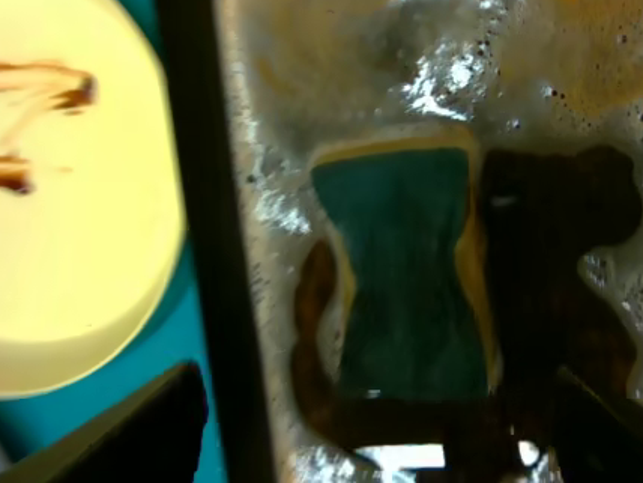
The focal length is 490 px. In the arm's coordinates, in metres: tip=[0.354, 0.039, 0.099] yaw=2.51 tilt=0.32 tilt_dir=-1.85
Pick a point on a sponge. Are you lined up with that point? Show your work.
Sponge: pixel (403, 280)
Where the gripper would land: (400, 285)
Error right in the image ≈ 0.001 m
Error up in the image ≈ 0.001 m
Image right, in the arm's axes = (cos(yaw), sin(yaw)) = (cos(2.51), sin(2.51)) = (-0.807, 0.590)
Image up, in the arm's axes = (-sin(yaw), cos(yaw)) = (-0.590, -0.807)
Move = error right × image right + error up × image up = 0.001 × (-0.807, 0.590) + 0.001 × (-0.590, -0.807) = (-0.001, 0.000) m
New position = tip + move = (0.354, 0.039) + (-0.001, 0.000) = (0.353, 0.039) m
Distance to move = √((-0.001)² + 0.000²) = 0.001 m
Lined up (within 0.02 m)? 0.001 < 0.02, so yes
